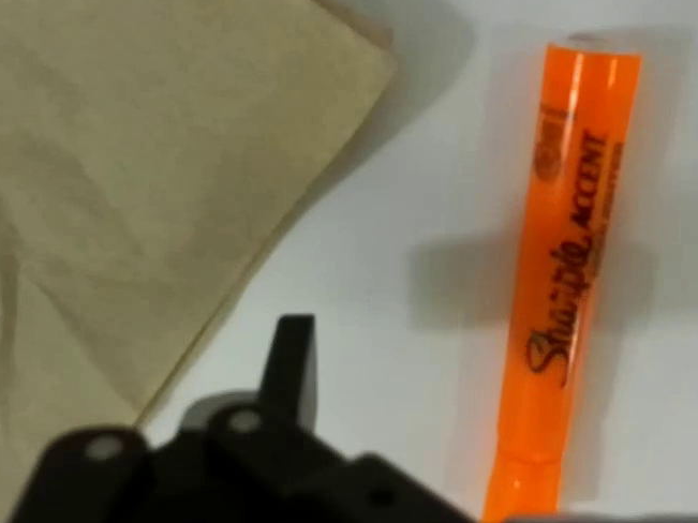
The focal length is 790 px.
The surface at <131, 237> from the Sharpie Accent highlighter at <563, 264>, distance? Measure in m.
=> 0.092 m
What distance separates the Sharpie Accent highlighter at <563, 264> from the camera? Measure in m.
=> 0.159 m
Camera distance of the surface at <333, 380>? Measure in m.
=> 0.188 m
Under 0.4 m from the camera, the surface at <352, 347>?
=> yes
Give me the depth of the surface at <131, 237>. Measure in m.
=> 0.172 m
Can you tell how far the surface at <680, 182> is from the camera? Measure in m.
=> 0.165 m
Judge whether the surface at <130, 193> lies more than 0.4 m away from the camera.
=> no
